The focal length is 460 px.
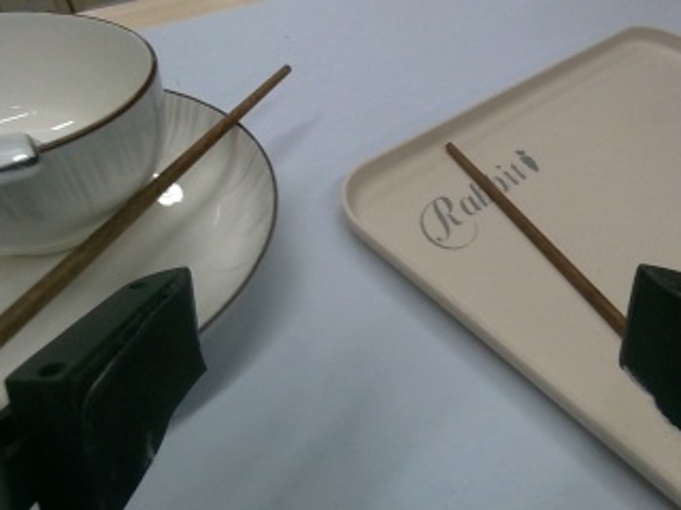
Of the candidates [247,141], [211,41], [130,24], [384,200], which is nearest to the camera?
[247,141]

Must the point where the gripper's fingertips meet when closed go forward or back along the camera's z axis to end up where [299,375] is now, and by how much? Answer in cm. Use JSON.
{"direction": "forward", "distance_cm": 6.4}

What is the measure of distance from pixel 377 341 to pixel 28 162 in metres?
0.13

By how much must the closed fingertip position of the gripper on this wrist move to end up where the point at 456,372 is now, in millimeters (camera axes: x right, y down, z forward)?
(31, 39, 68)

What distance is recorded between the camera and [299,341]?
186 millimetres

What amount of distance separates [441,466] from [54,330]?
0.15 m

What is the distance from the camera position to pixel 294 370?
0.582ft

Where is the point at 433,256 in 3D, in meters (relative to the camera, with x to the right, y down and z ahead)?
(0.044, 0.001, 0.216)

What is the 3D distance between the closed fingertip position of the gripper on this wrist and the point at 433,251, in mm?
110

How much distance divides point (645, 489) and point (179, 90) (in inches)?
12.22

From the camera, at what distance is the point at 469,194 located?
0.25m

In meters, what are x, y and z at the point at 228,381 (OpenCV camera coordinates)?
(-0.041, 0.047, 0.173)

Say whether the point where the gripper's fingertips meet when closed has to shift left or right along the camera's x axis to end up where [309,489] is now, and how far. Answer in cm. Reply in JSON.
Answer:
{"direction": "left", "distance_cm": 2.5}

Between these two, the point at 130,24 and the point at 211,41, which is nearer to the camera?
the point at 211,41

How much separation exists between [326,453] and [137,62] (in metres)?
0.17

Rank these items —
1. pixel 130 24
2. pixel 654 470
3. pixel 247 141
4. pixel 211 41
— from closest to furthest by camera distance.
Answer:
pixel 654 470, pixel 247 141, pixel 211 41, pixel 130 24

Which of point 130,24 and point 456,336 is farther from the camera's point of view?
point 130,24

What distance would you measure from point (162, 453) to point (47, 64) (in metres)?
0.17

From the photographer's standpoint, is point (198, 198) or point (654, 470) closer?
point (654, 470)

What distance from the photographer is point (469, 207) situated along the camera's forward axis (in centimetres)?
24.0

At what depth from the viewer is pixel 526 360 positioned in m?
0.18

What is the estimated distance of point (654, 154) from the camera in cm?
28.3

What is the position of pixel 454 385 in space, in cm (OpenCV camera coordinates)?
(4.4, 5.1, 17.7)

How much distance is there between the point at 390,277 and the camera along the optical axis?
0.689ft

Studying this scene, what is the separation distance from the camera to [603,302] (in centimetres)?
20.2

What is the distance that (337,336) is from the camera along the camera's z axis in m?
0.19

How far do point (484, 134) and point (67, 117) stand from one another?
223mm
